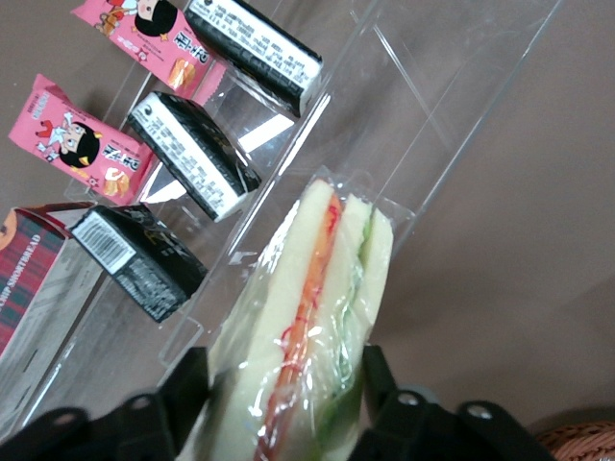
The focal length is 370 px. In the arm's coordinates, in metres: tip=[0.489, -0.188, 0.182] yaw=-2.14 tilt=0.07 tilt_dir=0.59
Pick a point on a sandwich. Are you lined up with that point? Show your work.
Sandwich: at (284, 354)
Spot straight below the gripper: (288, 358)
Offset right in the picture ~ 0.002 m
Offset up in the picture ~ 0.013 m
Picture right, in the arm's axes = (cos(yaw), sin(yaw)) = (cos(-2.14), sin(-2.14)) = (-0.539, -0.842)
Picture up, in the arm's axes = (-sin(yaw), cos(yaw)) = (0.842, -0.539)
Move = offset right * picture right + offset up * picture up = 0.002 * (-0.539, -0.842) + 0.013 * (0.842, -0.539) = (0.010, -0.009) m
New position = tip + move = (0.489, -0.188) + (0.010, -0.009) = (0.499, -0.197) m
Length of the move = sqrt(0.010**2 + (-0.009)**2) = 0.013 m
Lined up (within 0.02 m)? 0.013 < 0.02, so yes
